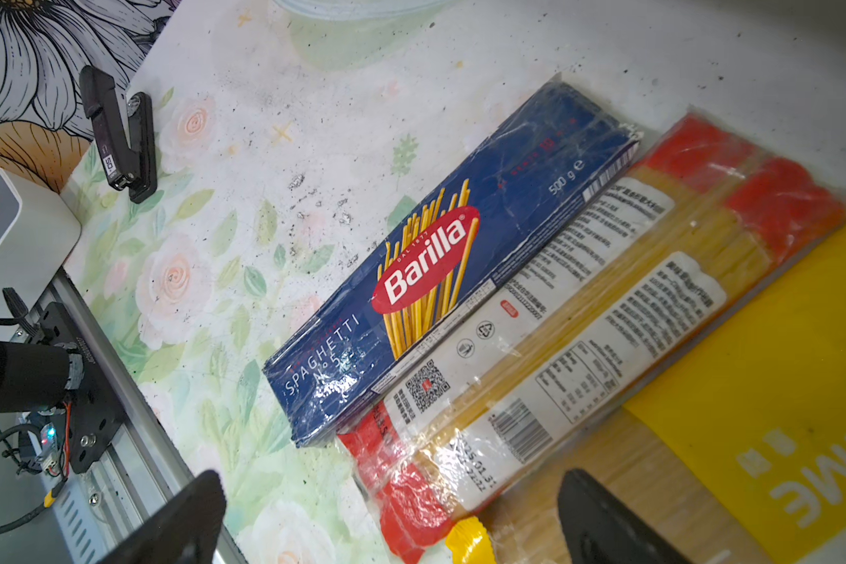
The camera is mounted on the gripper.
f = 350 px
measured fingertip distance to the Barilla box at [420, 287]: 13 centimeters
the yellow bag at [788, 382] depth (from camera): 15 centimeters
sideways move to the red-ended bag at [601, 306]: Right 11 centimeters
